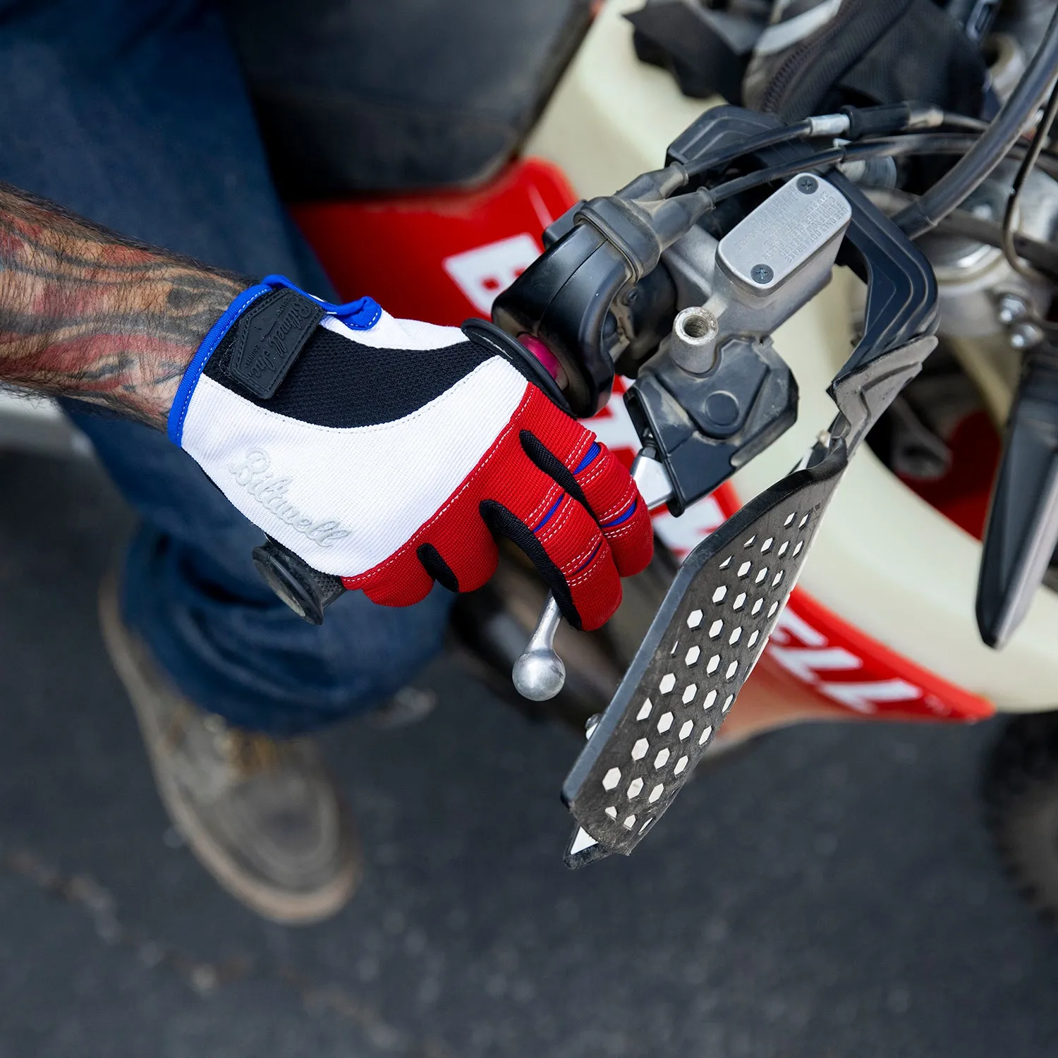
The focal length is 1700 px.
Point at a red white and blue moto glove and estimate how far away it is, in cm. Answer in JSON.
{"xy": [405, 454], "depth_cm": 57.8}
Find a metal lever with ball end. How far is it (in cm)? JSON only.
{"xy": [541, 645], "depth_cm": 55.0}
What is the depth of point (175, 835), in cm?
100.2
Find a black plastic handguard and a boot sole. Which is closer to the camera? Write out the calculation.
Black plastic handguard: at (742, 567), depth ~ 52.1 cm
Boot sole: at (187, 818), depth ~ 98.3 cm
Compare the depths: 52.1 < 98.3
Closer: black plastic handguard
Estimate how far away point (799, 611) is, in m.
0.675
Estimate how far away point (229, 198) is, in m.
0.747
